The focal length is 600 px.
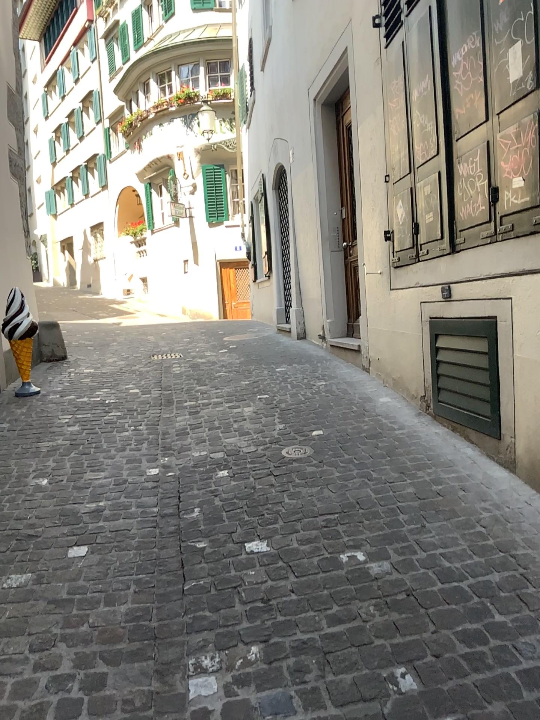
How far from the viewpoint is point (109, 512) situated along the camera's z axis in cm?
296

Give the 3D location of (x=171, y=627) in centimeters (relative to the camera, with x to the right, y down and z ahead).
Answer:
(-34, 92, 207)

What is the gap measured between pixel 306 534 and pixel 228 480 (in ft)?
2.52

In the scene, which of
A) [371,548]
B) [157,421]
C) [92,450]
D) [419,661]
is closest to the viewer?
[419,661]

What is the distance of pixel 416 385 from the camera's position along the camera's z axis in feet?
14.0

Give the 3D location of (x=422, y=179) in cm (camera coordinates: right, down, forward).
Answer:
(97, -114, 381)

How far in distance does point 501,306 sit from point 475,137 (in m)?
0.86

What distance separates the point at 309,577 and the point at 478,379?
5.24 feet

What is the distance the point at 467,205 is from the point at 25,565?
274cm

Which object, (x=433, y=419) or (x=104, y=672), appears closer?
(x=104, y=672)

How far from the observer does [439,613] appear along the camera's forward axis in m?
2.01

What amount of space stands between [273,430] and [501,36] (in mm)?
2540

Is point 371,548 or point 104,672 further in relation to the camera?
point 371,548

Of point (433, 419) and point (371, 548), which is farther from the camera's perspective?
point (433, 419)

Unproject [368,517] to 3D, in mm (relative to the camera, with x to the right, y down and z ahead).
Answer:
(442, 705, 2691)

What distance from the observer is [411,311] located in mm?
4227

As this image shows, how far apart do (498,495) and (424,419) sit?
4.19 feet

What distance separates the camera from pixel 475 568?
2.24 metres

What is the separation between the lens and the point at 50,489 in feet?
10.7

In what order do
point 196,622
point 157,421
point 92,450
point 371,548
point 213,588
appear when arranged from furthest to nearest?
point 157,421, point 92,450, point 371,548, point 213,588, point 196,622

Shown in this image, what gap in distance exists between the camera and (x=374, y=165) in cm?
480

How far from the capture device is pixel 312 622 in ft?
6.68

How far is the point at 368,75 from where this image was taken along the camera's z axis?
4.73m
